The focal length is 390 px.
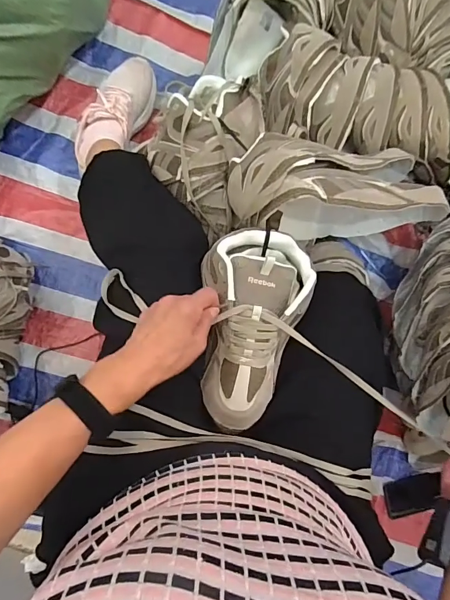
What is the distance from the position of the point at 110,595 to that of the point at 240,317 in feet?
1.013

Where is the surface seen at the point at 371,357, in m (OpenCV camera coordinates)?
(0.204, 0.082, 0.531)

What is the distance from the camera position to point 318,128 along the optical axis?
2.147ft

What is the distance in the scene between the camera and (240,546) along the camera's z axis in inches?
9.52

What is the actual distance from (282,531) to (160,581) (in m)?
0.105

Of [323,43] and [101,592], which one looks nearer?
[101,592]

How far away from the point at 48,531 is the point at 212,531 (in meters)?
0.264

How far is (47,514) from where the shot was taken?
1.392 ft

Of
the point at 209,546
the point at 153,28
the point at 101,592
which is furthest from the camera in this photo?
the point at 153,28

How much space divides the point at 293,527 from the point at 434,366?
0.522 meters

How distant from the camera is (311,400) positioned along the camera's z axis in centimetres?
50.0

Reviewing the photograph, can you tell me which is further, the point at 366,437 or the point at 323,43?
the point at 323,43

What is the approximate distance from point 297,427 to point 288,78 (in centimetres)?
51.3

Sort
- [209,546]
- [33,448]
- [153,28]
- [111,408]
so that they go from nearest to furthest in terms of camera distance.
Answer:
1. [209,546]
2. [33,448]
3. [111,408]
4. [153,28]

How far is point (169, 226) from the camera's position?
0.528 m

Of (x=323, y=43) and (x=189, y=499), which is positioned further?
(x=323, y=43)

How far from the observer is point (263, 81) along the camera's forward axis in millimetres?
656

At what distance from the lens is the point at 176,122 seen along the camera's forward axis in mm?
534

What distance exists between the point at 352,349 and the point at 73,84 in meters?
0.784

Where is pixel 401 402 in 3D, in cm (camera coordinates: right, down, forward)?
(38.4, 22.4, 82.0)

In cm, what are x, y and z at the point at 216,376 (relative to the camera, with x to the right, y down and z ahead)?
(-0.9, 9.7, 48.2)

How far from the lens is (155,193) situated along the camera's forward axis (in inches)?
21.74

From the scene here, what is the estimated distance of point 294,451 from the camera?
1.559ft
